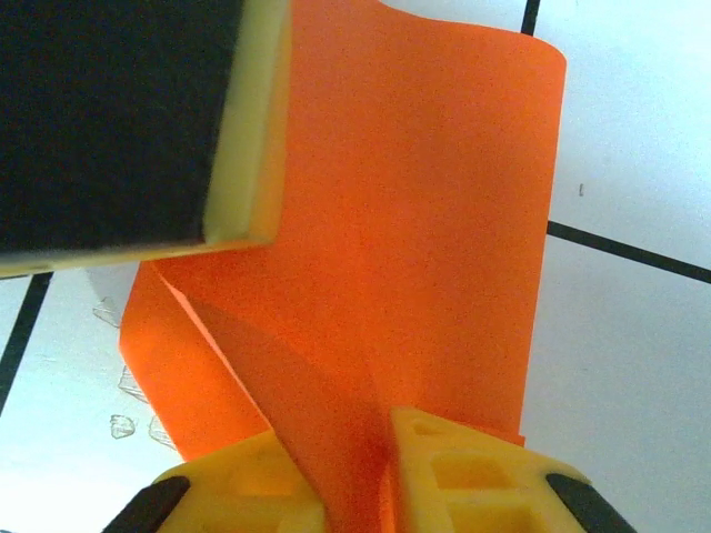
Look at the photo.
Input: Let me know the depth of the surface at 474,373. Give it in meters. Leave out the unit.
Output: 0.108
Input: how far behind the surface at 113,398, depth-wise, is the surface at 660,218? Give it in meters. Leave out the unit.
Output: 0.028
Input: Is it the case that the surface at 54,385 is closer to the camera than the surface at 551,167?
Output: Yes.
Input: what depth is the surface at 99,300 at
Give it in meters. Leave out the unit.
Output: 0.099
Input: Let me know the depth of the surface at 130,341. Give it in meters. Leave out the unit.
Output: 0.098
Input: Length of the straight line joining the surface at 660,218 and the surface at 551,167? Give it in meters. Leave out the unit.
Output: 0.037
